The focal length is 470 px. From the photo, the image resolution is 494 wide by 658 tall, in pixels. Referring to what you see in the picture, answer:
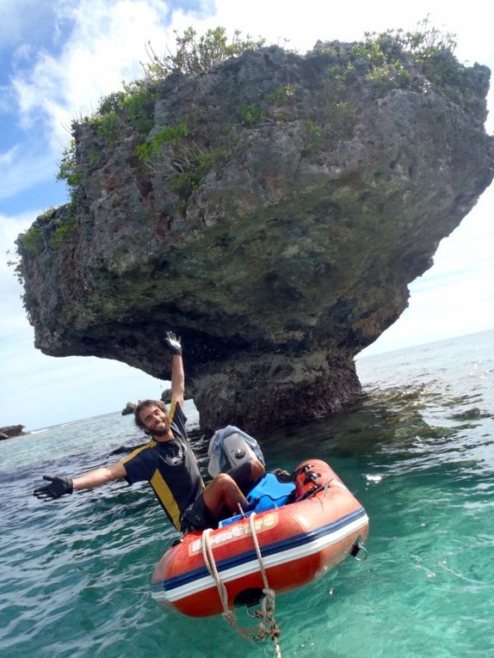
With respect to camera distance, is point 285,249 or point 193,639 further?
point 285,249

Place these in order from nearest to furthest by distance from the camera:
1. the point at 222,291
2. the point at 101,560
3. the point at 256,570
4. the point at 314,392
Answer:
1. the point at 256,570
2. the point at 101,560
3. the point at 222,291
4. the point at 314,392

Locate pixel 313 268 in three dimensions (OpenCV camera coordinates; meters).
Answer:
(1.73, -1.56, 12.24)

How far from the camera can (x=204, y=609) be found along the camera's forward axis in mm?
4086

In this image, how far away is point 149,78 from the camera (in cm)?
1116

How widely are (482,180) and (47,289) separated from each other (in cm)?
1197

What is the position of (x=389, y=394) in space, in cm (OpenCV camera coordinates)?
(520, 239, 1725)

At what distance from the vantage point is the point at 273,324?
13648mm

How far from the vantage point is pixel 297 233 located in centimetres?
1103

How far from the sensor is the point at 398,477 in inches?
288

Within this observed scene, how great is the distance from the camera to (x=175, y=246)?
1015 centimetres

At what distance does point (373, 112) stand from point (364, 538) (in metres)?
8.67

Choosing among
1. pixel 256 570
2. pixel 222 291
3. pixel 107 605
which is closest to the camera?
pixel 256 570

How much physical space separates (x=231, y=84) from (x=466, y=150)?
5934 mm

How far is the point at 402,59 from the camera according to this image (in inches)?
437

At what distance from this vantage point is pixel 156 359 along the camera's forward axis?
15.7 meters

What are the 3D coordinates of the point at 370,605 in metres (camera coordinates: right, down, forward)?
(1.08, 2.42, 4.14)

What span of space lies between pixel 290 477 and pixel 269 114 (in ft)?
24.9

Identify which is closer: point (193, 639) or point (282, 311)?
point (193, 639)

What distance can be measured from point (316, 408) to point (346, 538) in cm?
1018

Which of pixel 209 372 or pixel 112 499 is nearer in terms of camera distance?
pixel 112 499

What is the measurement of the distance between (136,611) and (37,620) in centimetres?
128

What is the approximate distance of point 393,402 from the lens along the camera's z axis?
49.0 ft
